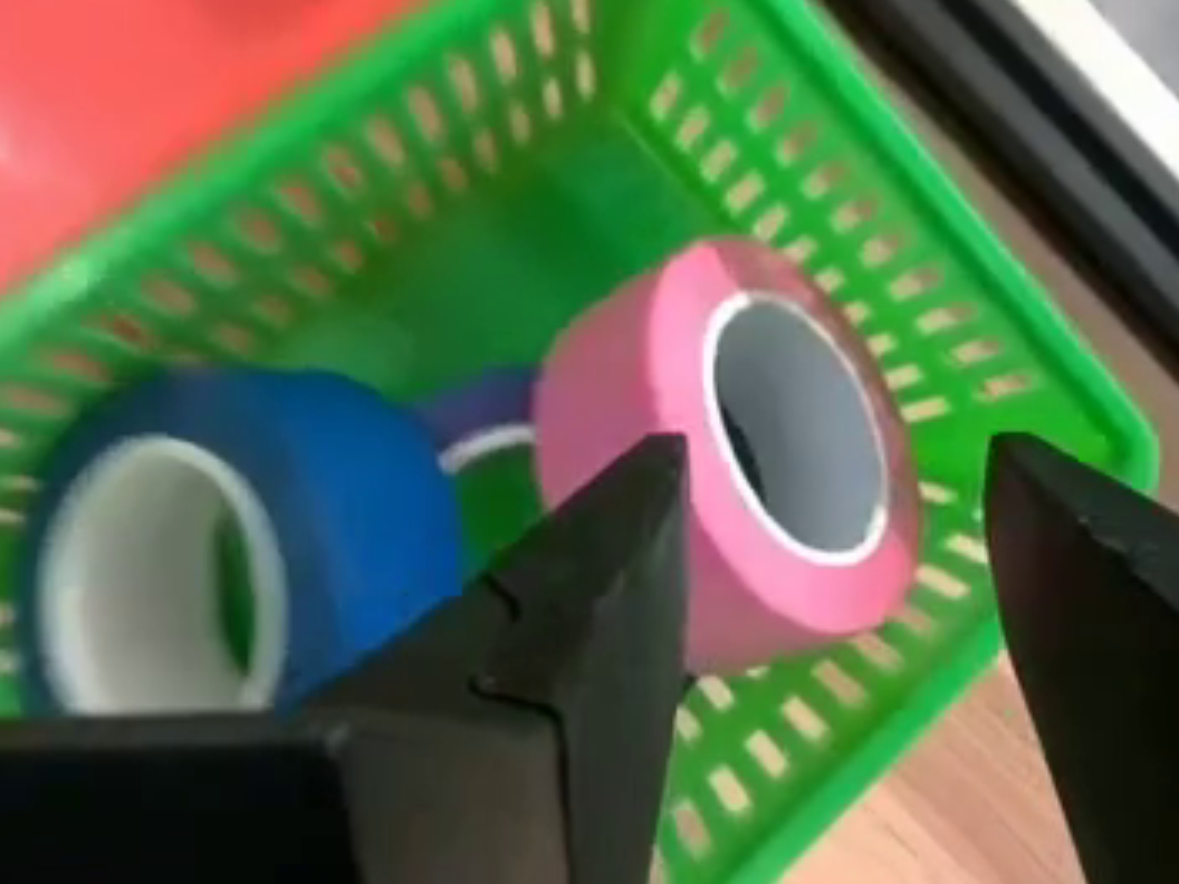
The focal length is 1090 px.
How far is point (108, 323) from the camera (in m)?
0.138
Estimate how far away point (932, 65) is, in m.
0.202
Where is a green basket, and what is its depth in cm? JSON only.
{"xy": [614, 105], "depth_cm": 19.4}
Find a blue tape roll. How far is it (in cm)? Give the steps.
Location: (286, 453)
Endpoints: (28, 540), (463, 540)
Size in pixels = 463 - 28 = 435 px
True size ≈ 5.8 cm
Depth = focal length · true size / size in pixels = 1090 · 5.8 / 435 = 14.5 cm
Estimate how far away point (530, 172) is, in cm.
19.3
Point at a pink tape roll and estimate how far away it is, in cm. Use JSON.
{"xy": [748, 383], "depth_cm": 15.7}
